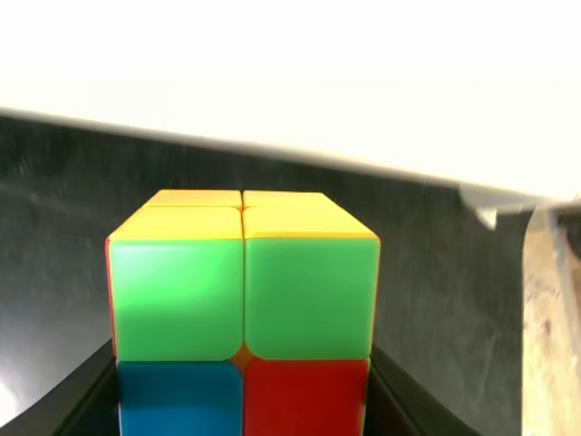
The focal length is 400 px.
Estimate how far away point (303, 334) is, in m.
0.076
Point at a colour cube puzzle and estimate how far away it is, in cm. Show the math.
Pixel: (243, 268)
Endpoints: (111, 313), (373, 313)
Span in the image = 373 - 111 = 262 px
Physical span: about 5.0 cm
Distance = focal length * physical span / span in the image = 400 * 5.0 / 262 = 7.6 cm
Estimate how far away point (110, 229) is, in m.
0.247
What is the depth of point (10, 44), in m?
0.165
